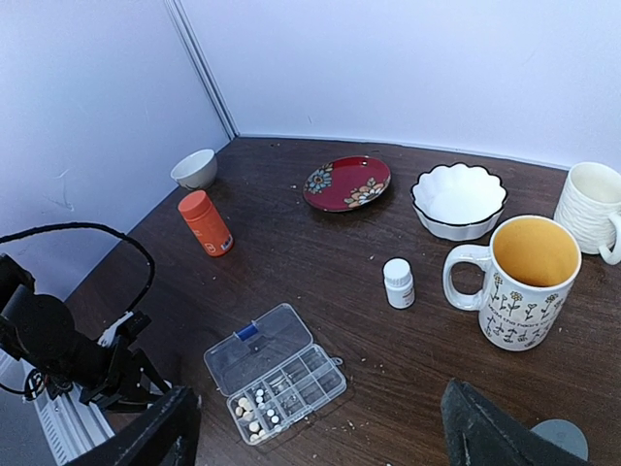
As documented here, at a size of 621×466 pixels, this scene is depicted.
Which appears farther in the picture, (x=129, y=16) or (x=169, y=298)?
(x=129, y=16)

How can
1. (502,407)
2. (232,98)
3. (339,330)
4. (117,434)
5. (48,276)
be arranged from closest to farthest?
1. (117,434)
2. (502,407)
3. (339,330)
4. (48,276)
5. (232,98)

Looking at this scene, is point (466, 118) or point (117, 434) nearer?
point (117, 434)

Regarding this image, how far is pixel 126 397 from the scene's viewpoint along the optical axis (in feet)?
0.92

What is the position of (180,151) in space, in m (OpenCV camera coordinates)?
(-0.378, -0.221, 0.860)

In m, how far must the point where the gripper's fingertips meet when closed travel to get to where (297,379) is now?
0.27

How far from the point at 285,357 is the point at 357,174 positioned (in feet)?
1.17

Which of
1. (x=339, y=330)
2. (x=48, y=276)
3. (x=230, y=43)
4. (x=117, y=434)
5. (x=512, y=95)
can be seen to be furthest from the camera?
(x=230, y=43)

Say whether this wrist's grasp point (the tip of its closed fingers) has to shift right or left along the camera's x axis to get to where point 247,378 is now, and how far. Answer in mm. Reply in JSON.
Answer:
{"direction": "left", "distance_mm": 81}

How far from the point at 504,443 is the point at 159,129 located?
0.92 m

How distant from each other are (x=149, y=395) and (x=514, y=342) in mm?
401

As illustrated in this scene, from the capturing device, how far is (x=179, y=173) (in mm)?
741

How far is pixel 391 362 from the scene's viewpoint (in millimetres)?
333

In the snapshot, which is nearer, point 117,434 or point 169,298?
point 117,434

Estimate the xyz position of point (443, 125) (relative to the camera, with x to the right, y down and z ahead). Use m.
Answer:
(0.250, -0.203, 0.583)

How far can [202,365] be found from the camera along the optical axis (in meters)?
0.40

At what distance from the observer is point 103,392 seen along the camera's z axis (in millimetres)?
275

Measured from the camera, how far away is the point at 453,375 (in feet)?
0.98

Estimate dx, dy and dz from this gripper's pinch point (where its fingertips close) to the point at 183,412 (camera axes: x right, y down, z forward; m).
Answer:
(-0.042, 0.001, -0.007)

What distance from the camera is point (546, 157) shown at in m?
0.49

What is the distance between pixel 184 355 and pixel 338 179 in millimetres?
397

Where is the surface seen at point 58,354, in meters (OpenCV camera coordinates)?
(-0.222, 0.108, 0.210)

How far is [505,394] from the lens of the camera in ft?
0.86

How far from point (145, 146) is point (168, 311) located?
0.50m

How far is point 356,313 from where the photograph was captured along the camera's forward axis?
1.290 ft

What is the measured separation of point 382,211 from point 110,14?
2.614ft

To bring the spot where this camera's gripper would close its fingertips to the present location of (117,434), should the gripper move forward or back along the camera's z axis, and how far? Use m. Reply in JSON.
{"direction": "back", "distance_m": 0.032}
